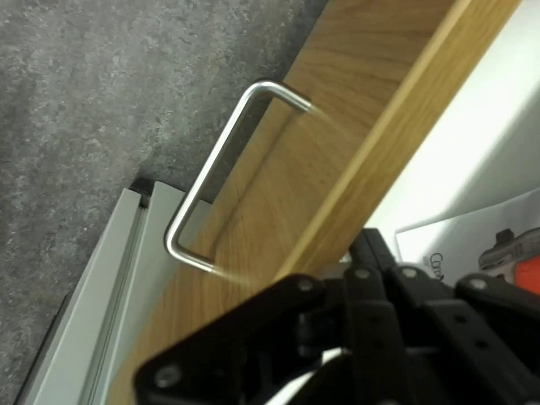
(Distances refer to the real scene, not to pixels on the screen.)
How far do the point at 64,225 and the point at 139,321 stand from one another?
59.8 cm

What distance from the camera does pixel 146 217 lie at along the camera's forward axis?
2.692ft

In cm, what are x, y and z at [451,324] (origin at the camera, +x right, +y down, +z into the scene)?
(4.2, 2.8, 9.4)

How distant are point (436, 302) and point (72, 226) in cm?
107.1

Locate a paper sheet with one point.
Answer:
(462, 242)

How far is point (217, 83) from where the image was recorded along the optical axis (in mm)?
948

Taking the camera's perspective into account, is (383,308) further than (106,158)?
No

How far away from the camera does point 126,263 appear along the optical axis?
657 millimetres

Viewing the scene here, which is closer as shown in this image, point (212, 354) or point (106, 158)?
point (212, 354)

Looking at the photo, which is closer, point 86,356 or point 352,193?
point 352,193

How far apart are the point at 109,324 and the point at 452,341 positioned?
1.665 feet

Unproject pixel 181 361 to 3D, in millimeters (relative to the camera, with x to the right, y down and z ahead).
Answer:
(-19, 35, 91)

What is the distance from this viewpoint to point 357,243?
0.150 m

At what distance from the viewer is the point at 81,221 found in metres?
1.032

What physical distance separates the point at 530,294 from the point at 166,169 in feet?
3.146

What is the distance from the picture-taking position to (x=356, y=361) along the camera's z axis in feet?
0.271

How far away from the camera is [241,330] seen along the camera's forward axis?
101 mm

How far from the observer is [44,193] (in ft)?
3.260
